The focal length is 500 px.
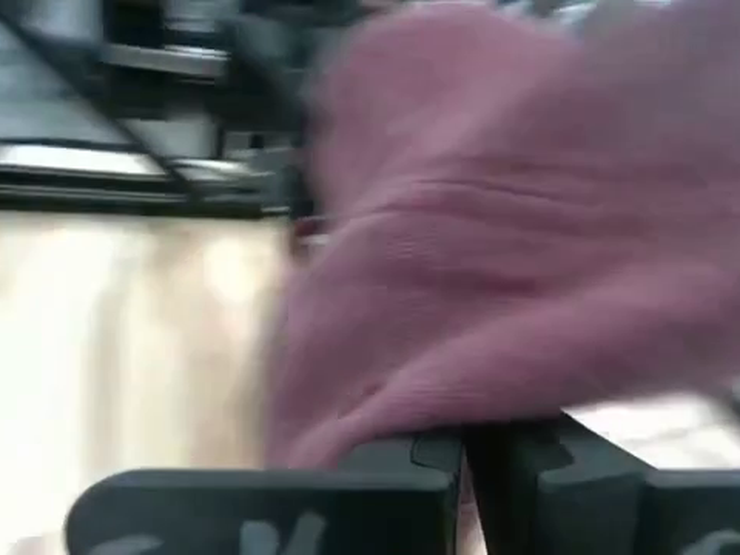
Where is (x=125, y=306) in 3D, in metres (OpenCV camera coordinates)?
(-0.214, 0.025, 0.460)

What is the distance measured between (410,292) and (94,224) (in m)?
0.555

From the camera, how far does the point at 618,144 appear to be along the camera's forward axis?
0.288 ft

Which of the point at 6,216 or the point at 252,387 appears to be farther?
the point at 6,216

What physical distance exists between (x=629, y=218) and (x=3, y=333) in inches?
18.05

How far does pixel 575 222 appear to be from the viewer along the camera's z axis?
0.089 meters

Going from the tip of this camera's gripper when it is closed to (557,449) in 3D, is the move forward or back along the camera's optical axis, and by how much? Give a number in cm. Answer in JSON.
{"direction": "back", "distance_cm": 4.6}

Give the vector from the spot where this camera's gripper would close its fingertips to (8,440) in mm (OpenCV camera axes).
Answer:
(-246, 83, 224)

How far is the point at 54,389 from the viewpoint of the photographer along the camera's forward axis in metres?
0.371

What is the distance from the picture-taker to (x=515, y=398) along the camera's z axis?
7.4 cm

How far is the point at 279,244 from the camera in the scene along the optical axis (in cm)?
60.2

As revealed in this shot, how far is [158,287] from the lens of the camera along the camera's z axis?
49.0 centimetres

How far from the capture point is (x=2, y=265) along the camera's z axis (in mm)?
471

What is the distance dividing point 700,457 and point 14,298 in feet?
2.028

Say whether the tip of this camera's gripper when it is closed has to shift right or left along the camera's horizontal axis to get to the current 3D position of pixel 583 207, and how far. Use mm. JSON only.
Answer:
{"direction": "right", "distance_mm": 19}

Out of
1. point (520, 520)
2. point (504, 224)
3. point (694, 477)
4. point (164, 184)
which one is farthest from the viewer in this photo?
point (164, 184)

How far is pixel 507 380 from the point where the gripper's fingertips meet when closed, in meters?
0.033

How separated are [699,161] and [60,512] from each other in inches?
13.96

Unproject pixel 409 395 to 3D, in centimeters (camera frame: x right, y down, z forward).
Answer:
(0.6, 1.8, 7.6)

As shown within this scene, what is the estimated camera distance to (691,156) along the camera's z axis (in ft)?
0.271

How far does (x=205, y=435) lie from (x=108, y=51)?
9.67 inches

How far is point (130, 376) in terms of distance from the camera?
15.50 inches

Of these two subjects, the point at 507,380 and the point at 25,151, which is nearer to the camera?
the point at 507,380

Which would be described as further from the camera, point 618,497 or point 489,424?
point 489,424

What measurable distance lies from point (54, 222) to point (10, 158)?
15.2cm

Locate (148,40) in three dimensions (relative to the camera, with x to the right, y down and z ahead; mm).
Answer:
(-105, -113, 249)

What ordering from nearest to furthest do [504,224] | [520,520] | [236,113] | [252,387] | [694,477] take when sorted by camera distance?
[694,477] → [520,520] → [504,224] → [236,113] → [252,387]
